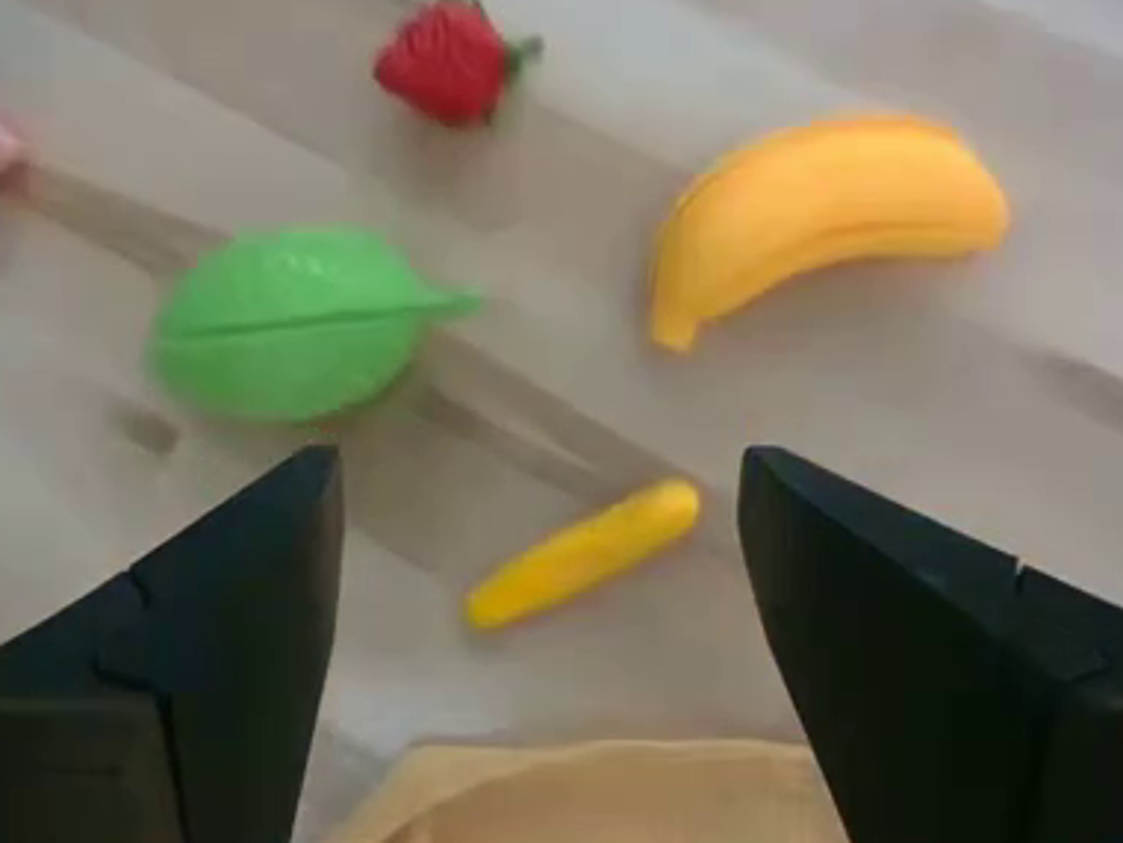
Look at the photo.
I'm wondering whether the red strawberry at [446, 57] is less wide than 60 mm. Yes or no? Yes.
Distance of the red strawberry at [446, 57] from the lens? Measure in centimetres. Around 25.6 cm.
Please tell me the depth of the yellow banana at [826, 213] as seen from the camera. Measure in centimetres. Around 23.8 cm.
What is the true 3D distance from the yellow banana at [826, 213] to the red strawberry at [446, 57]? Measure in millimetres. Around 106 mm.
